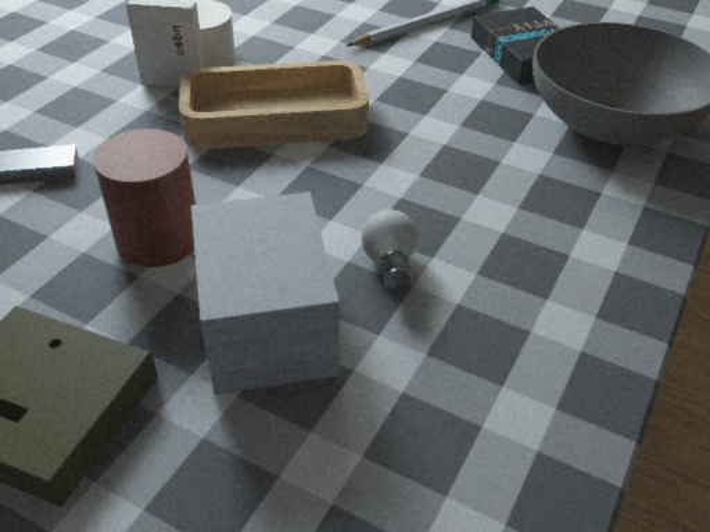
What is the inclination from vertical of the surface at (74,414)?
about 90°

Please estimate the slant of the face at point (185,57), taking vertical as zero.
about 0°

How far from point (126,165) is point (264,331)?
about 10.1 centimetres

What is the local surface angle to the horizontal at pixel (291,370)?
about 90°

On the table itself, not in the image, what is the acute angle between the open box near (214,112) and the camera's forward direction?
about 81°

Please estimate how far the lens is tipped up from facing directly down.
about 47°

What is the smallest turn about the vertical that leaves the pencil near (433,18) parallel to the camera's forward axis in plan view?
about 54°

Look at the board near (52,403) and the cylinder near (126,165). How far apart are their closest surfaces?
about 5.1 centimetres

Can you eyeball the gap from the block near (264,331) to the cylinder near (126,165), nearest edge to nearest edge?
about 1.7 centimetres

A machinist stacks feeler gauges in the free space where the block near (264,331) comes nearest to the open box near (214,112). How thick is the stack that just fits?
about 9.8 centimetres

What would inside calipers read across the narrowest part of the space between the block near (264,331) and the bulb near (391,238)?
about 2.2 centimetres

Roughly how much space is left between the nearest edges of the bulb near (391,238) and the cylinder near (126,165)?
about 7.6 centimetres

